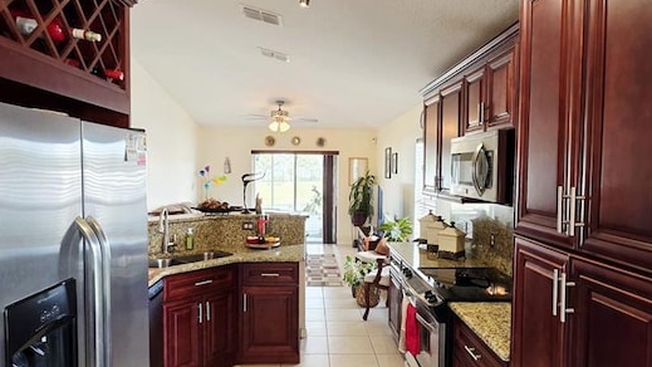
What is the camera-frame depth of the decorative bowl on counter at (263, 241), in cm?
402.7
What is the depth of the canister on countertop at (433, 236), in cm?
382.0
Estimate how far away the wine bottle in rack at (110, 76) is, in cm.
188.9
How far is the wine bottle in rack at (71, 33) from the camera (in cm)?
153.8
